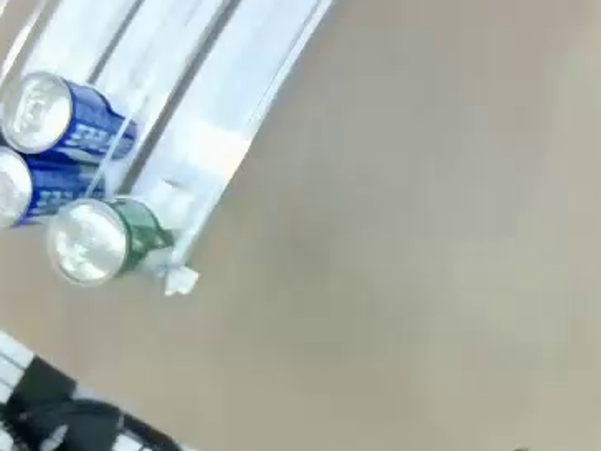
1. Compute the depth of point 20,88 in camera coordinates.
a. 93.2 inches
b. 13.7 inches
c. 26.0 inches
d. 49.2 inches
b
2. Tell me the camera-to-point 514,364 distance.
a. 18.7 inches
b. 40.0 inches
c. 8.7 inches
a
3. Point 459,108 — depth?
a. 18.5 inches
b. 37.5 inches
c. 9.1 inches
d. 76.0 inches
a
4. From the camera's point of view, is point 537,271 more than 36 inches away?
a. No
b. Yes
a
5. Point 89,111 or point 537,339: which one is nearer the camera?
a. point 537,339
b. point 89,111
b
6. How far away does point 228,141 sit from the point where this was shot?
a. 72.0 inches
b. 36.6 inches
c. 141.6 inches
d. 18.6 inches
d
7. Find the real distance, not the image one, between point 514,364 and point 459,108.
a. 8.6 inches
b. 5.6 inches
a
